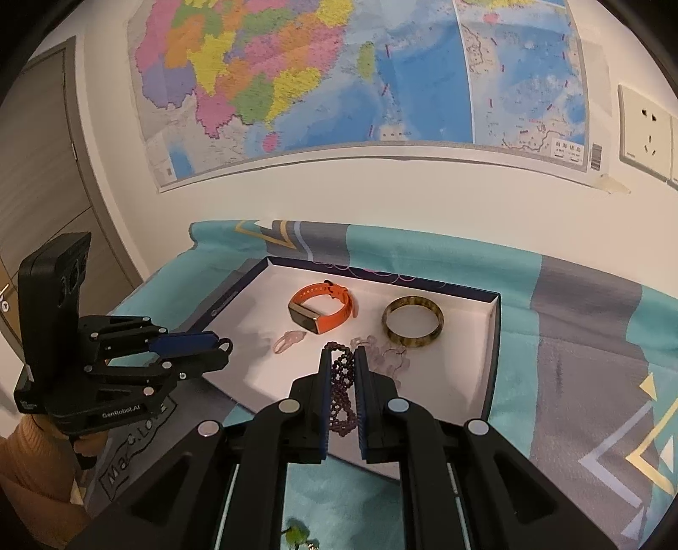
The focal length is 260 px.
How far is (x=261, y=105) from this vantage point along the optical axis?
0.293m

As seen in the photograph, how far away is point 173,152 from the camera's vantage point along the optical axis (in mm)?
451

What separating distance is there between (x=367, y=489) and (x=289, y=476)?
2.33 inches

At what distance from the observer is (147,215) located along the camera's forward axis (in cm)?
73.5

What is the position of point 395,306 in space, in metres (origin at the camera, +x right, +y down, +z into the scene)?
(0.057, 0.015, 0.269)

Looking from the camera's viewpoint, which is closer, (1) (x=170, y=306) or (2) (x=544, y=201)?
(2) (x=544, y=201)

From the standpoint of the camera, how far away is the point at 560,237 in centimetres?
21.2

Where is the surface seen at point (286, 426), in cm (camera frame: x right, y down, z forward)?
(-1.6, 3.8, 6.6)

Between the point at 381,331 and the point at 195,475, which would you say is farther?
the point at 381,331

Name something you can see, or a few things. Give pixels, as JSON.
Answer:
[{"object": "ring", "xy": [227, 346]}, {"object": "purple beaded bracelet", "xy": [343, 381]}]

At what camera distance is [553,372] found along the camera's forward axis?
6.67 inches

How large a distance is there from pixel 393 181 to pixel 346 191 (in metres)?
0.068

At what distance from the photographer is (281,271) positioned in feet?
1.146

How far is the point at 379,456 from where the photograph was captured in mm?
62

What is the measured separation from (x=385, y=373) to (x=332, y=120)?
0.958 ft

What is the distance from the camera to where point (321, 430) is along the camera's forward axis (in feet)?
0.219

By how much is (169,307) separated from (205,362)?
0.263 metres

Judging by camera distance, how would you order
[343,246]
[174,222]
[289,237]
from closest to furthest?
[343,246]
[289,237]
[174,222]
